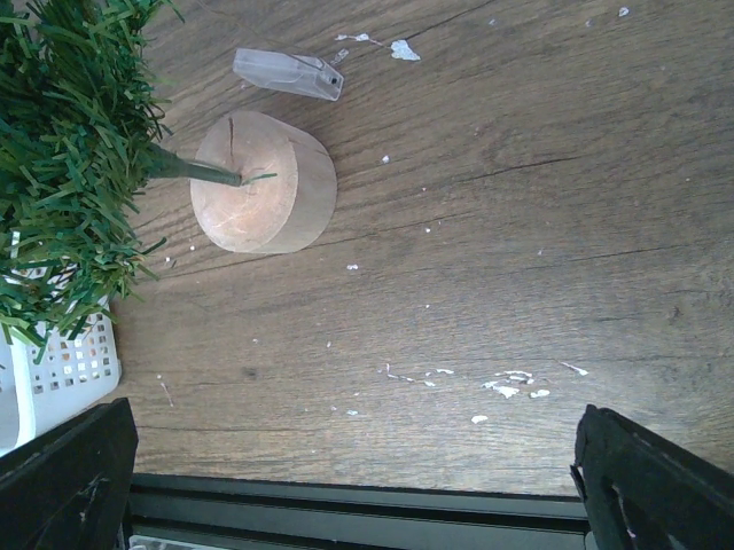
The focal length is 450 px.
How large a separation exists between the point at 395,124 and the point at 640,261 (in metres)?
0.172

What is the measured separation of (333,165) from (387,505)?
0.245m

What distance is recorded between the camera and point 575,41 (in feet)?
0.826

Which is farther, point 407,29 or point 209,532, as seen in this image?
point 209,532

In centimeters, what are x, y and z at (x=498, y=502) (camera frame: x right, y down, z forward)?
(8.4, 14.3, 27.8)

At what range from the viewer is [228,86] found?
1.206 feet

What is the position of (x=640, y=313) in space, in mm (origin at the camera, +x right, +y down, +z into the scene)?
(150, 21, 241)

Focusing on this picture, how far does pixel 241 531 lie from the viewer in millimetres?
375

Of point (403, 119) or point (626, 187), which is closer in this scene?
point (626, 187)

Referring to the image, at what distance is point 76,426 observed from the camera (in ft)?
0.247

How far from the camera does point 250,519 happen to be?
0.370 metres

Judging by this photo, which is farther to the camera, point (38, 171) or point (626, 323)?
point (626, 323)

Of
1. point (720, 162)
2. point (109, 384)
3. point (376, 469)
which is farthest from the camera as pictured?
point (109, 384)

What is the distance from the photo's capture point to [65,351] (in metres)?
0.374

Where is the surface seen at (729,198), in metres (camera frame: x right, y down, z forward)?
(0.183, -0.038, 0.222)

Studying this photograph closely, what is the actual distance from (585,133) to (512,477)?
8.23 inches

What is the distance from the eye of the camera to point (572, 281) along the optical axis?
0.840 ft

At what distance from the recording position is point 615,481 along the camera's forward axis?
84 mm

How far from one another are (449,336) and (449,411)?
0.163 ft

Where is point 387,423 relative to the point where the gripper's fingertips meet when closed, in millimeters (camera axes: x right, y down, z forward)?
(14, 69, 216)

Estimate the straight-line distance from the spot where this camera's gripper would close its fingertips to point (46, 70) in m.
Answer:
0.180

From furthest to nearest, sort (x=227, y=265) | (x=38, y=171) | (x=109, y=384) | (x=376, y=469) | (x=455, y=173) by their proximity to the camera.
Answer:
(x=109, y=384)
(x=227, y=265)
(x=376, y=469)
(x=455, y=173)
(x=38, y=171)

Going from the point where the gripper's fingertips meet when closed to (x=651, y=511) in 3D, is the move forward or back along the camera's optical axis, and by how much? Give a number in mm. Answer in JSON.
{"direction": "back", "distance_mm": 20}

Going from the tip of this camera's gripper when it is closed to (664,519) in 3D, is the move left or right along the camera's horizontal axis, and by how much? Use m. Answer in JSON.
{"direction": "right", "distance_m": 0.047}

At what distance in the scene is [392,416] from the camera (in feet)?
1.013

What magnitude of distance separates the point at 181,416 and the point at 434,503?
0.781 feet

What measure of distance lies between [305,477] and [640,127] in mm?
323
